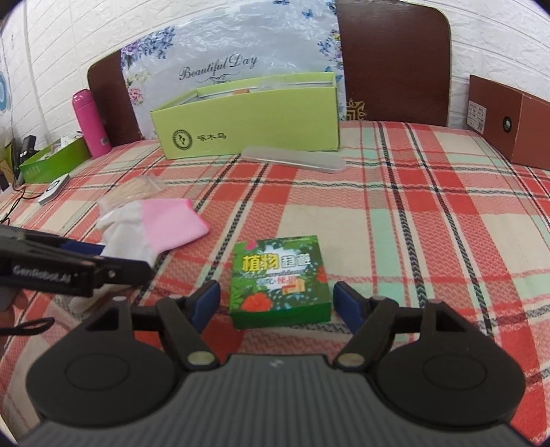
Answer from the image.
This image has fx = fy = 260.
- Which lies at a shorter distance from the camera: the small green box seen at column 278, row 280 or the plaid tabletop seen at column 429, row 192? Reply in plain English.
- Weighing the small green box seen at column 278, row 280 against the plaid tabletop seen at column 429, row 192 for camera distance, the nearer is the small green box.
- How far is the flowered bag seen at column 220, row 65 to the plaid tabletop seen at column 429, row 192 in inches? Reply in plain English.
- The straight-line distance between the flowered bag seen at column 220, row 65 and the plaid tabletop seen at column 429, row 192 is 16.9 inches.
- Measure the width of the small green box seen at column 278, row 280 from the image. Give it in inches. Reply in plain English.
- The width of the small green box seen at column 278, row 280 is 2.1 inches.
